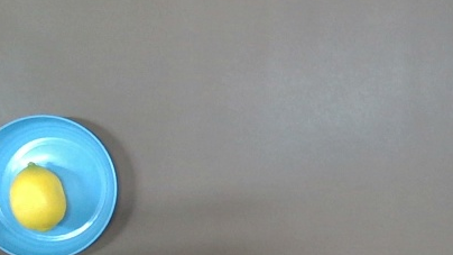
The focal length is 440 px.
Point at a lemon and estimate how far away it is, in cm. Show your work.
Pixel: (38, 202)
Endpoints: (15, 177), (59, 220)
Apparent size = √((59 - 15)² + (220 - 177)²) = 62 px
Physical size ≈ 7.7 cm
Distance = focal length × physical size / apparent size = 440 × 7.7 / 62 = 54.6 cm
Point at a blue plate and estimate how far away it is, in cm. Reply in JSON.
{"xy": [55, 143], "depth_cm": 59.9}
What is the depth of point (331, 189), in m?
0.62
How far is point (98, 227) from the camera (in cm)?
59.1
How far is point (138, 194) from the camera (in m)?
0.61
